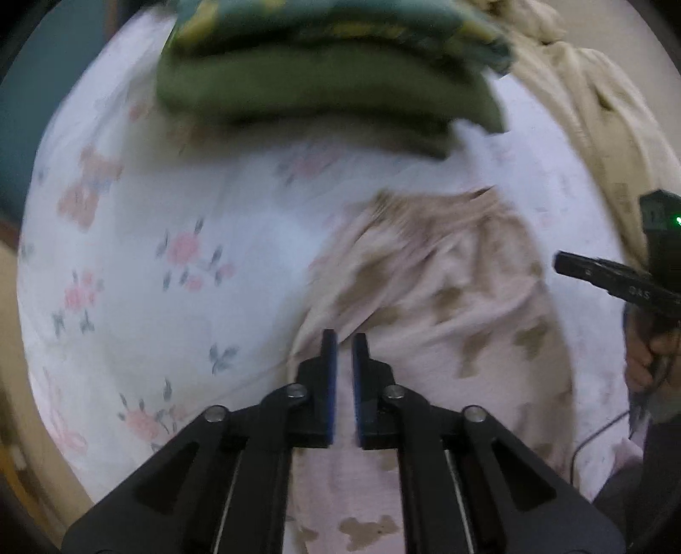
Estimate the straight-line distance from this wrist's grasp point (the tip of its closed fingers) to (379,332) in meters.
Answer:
0.03

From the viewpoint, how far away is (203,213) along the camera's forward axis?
0.475ft

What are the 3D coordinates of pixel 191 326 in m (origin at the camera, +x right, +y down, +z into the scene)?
(-0.083, 0.027, 0.126)

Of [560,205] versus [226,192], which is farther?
[560,205]

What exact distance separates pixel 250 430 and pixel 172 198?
150 mm

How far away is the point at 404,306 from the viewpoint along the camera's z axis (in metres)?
0.15

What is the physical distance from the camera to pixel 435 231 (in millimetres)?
169

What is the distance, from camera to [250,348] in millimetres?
135

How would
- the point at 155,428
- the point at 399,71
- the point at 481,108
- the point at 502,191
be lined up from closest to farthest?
the point at 155,428 < the point at 399,71 < the point at 481,108 < the point at 502,191

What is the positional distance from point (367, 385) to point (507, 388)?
0.15 m

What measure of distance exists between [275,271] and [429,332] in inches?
3.92

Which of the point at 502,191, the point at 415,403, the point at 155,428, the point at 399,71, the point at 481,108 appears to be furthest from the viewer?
the point at 502,191

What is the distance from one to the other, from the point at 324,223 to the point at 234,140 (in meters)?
0.10

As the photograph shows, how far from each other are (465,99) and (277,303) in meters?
0.23

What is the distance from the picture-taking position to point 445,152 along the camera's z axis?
0.732ft

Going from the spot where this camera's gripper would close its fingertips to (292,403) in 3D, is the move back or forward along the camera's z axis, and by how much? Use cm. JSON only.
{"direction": "back", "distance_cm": 5.7}

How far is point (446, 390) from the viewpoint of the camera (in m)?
0.15

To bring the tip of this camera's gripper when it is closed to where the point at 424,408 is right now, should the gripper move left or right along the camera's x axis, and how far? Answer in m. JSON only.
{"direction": "right", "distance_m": 0.024}

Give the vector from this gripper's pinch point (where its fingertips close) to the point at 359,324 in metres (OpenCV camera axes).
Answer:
(0.010, -0.008, 0.015)

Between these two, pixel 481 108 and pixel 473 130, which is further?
pixel 473 130

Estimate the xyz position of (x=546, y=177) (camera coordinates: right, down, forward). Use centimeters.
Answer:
(30.1, -14.7, 28.0)

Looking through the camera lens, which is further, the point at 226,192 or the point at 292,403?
the point at 226,192

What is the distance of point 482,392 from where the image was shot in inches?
6.19

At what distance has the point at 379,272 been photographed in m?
0.15

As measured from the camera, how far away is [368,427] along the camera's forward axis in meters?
0.07

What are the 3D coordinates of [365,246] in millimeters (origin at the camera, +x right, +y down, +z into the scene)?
(14, -18, 154)

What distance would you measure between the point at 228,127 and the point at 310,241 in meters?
0.12
